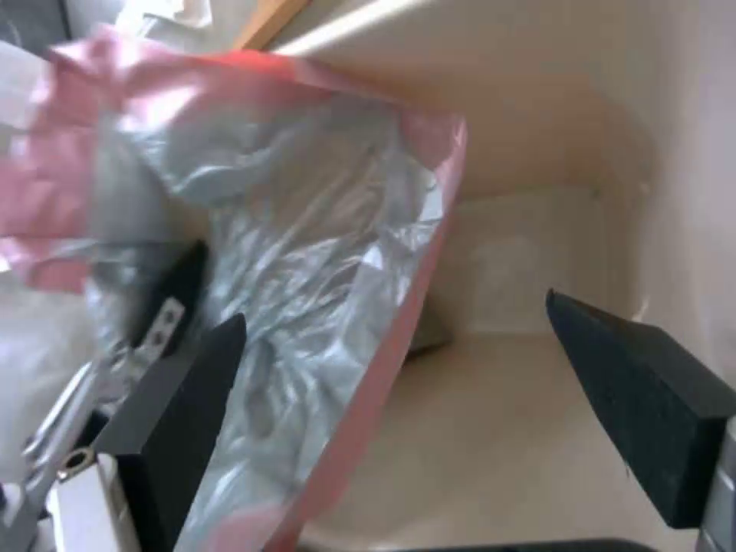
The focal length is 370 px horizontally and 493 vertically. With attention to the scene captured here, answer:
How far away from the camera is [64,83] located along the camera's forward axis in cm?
14.0

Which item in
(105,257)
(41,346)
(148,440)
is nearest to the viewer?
(148,440)

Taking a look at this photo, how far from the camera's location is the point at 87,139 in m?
0.152

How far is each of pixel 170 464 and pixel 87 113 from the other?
125mm

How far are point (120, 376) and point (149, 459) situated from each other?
135 millimetres

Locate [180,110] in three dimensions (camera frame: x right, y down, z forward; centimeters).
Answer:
(-6.8, -4.6, 13.5)

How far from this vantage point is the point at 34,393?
325 mm

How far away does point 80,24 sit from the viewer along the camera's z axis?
53.1cm

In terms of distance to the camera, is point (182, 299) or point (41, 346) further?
point (41, 346)

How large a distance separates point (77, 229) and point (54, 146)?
30 millimetres

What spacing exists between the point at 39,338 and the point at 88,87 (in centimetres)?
28.8

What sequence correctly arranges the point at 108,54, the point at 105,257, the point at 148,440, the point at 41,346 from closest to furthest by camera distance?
1. the point at 148,440
2. the point at 108,54
3. the point at 105,257
4. the point at 41,346

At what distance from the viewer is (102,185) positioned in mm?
162

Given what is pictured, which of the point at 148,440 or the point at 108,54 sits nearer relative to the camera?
the point at 148,440

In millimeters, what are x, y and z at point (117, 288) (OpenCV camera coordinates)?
(-125, 4, 184)

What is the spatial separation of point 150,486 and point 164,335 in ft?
0.448

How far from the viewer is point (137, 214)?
0.580 ft

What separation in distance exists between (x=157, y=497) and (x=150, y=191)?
0.134 m

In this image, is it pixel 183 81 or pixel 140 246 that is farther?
pixel 140 246

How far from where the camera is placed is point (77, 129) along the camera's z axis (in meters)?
0.150

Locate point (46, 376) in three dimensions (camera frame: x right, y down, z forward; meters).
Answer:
(-0.289, 0.067, 0.332)

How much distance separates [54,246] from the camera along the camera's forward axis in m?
0.169

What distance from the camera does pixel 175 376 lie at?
86 mm
